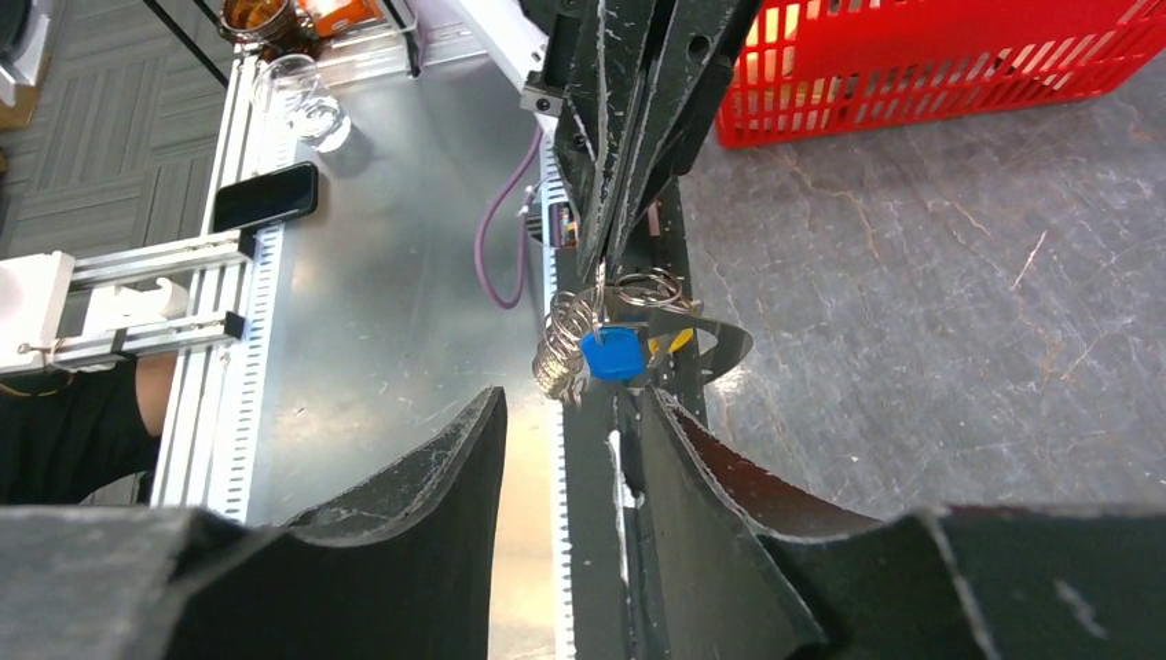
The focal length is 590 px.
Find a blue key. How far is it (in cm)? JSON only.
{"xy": [613, 356], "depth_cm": 20.7}
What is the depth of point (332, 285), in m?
0.70
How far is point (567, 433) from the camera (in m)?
0.58
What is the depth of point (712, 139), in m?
0.66
